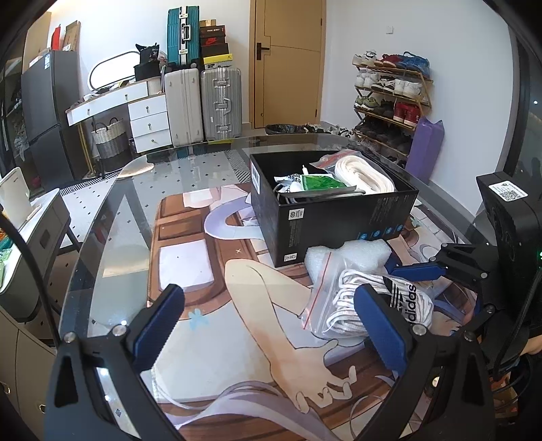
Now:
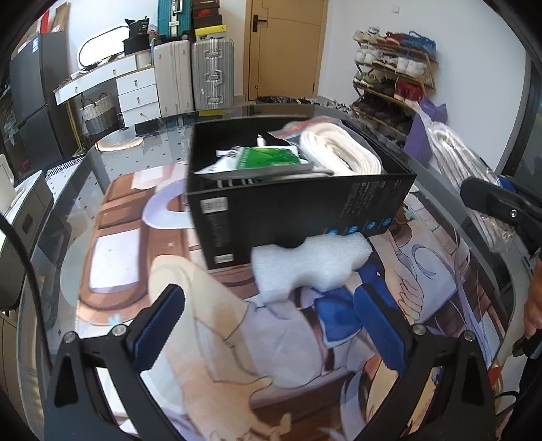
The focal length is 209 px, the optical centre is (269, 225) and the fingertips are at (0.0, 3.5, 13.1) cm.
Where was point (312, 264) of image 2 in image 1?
[350, 260]
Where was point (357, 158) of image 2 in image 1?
[376, 182]
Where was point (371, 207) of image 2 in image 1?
[388, 216]
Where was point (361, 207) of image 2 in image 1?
[382, 216]
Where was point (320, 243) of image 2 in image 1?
[354, 245]
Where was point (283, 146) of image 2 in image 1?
[323, 174]
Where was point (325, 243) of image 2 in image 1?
[358, 245]
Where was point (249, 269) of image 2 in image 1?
[304, 266]
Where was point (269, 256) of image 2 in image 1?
[320, 255]
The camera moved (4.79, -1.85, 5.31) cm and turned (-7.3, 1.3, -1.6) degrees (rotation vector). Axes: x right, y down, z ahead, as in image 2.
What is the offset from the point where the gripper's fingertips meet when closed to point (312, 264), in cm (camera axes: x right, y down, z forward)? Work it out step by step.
Match in image 1: (350, 260)
Lens distortion: too large to triangulate
Depth ≈ 13.7 cm
Right of the camera = (x - centre x) · depth / focal length = (312 - 269) · 13.7 / 209 = 2.8 cm
Down from the camera = (y - centre y) · depth / focal length = (264 - 225) · 13.7 / 209 = 2.6 cm
From the fingertips = (right, down, depth) - fingertips = (2.8, 2.6, 13.7) - (0.0, 3.5, 13.1) = (2.8, -0.9, 0.6) cm
Is that point where the fingertips would close? maybe
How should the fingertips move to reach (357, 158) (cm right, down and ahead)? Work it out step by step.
Match in image 1: (376, 182)
Lens distortion: too large to triangulate
Depth ≈ 15.8 cm
Right of the camera ≈ 7.4 cm
Down from the camera ≈ -5.6 cm
From the fingertips = (right, down, depth) - fingertips = (7.4, -5.6, 15.8) - (0.0, 3.5, 13.1) = (7.4, -9.1, 2.7) cm
Is that point where the fingertips would close? no
